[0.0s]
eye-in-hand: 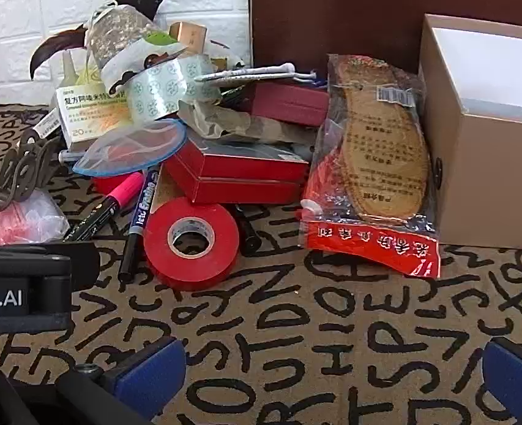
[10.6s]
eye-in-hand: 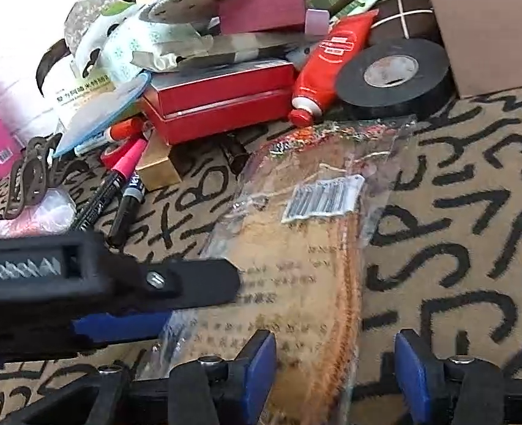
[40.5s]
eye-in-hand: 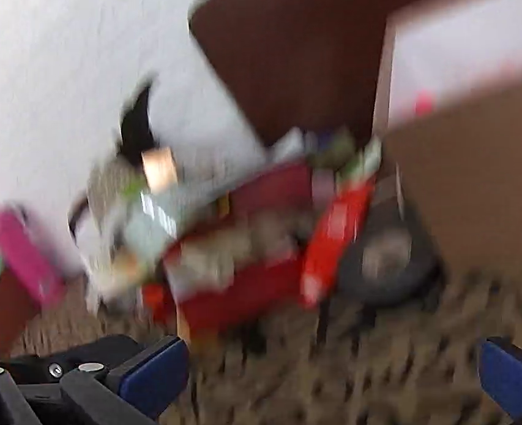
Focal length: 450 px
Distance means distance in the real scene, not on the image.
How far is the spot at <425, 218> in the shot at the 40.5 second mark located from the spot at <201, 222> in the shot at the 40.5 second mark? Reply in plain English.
Just about 231 millimeters.
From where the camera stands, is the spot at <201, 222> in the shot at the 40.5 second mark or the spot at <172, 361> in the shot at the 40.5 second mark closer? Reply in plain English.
The spot at <172, 361> in the shot at the 40.5 second mark is closest.
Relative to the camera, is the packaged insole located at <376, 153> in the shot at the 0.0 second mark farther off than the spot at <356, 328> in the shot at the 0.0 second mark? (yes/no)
yes
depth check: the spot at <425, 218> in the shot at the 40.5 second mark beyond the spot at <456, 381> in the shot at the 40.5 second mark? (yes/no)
yes
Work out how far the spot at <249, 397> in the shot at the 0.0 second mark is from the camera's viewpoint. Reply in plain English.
264 millimeters.
